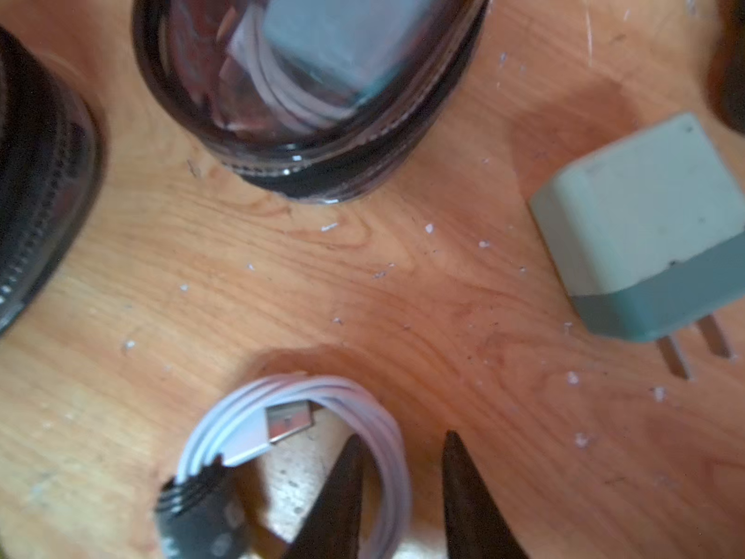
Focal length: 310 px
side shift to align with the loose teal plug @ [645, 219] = Right by 0.068 m.
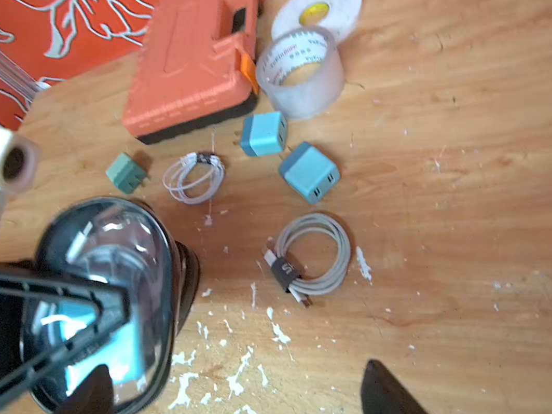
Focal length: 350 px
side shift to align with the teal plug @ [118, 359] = Left by 0.060 m.
